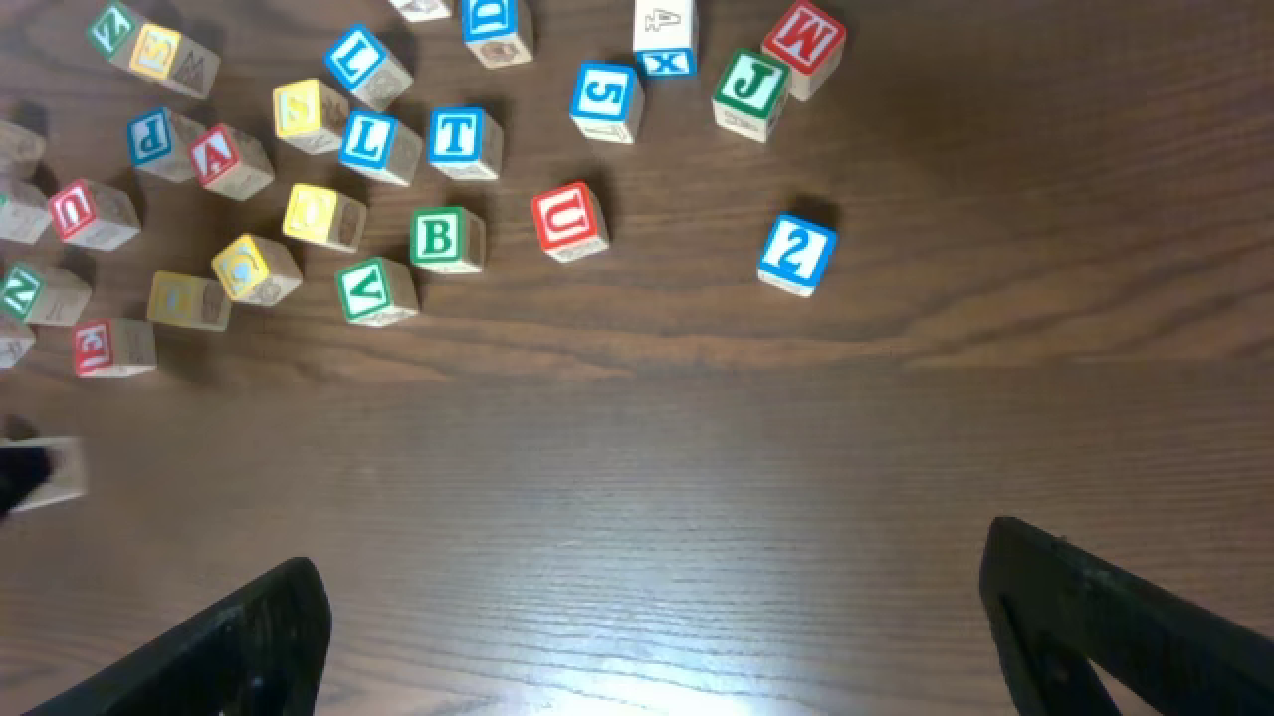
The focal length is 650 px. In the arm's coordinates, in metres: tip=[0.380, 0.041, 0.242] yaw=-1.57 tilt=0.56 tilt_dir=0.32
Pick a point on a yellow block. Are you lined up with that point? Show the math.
Yellow block: pixel (311, 205)
Spot straight below the gripper: (722, 471)
Error right in the image: about -0.227 m
Error up in the image: about 0.144 m
Image right, in the arm's axes = (cos(yaw), sin(yaw)) = (cos(-1.57), sin(-1.57)) = (0.001, -1.000)
Image up, in the arm's axes = (-sin(yaw), cos(yaw)) = (1.000, 0.001)
Move = error right * image right + error up * image up = -0.227 * (0.001, -1.000) + 0.144 * (1.000, 0.001) = (0.144, 0.227) m
Target = tip + move = (0.380, 0.041) + (0.144, 0.227) = (0.524, 0.268) m
Length of the move = sqrt(0.144^2 + 0.227^2) = 0.269 m
Lined up (within 0.02 m)? 0.269 >= 0.02, so no
